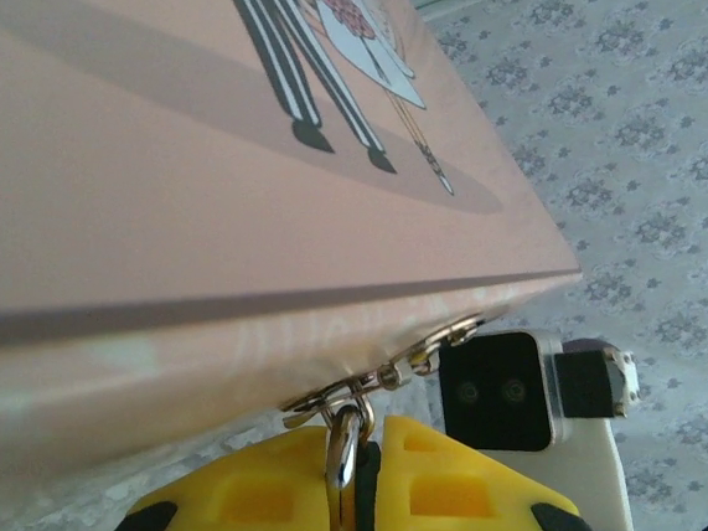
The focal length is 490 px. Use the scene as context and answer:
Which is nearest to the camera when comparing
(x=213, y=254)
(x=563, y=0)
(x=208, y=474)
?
(x=213, y=254)

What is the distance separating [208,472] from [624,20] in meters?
0.690

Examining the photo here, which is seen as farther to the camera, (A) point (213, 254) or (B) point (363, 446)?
(B) point (363, 446)

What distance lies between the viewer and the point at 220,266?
0.160 feet

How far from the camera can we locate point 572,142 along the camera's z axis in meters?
0.597

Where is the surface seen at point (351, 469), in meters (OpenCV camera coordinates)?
(0.000, 0.029, 0.070)

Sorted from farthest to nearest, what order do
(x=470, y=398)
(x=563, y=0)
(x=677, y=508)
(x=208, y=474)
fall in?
(x=563, y=0) > (x=677, y=508) > (x=470, y=398) > (x=208, y=474)

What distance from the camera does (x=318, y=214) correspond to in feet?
0.218

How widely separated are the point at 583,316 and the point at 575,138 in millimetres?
218

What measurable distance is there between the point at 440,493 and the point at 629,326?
1.945 ft

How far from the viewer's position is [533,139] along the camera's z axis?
613 mm

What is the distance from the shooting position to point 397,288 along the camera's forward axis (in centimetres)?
7.1

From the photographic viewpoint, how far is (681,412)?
553mm

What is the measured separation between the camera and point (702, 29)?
549mm

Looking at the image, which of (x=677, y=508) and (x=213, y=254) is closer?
(x=213, y=254)

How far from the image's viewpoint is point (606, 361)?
163 mm

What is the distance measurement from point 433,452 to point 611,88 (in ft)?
2.074

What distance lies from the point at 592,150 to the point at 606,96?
6.6 cm

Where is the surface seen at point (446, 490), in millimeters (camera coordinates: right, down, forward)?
(13, 33, 70)

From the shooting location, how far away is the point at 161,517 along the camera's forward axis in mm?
59

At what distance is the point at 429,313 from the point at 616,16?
661mm

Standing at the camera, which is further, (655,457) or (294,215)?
(655,457)

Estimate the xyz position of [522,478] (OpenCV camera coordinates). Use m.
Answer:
(0.024, 0.030, 0.069)
